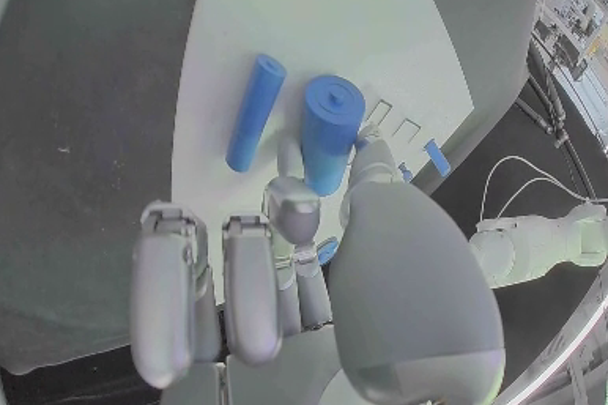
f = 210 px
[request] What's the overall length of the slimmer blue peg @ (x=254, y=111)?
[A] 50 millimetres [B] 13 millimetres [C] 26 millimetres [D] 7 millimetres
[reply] A
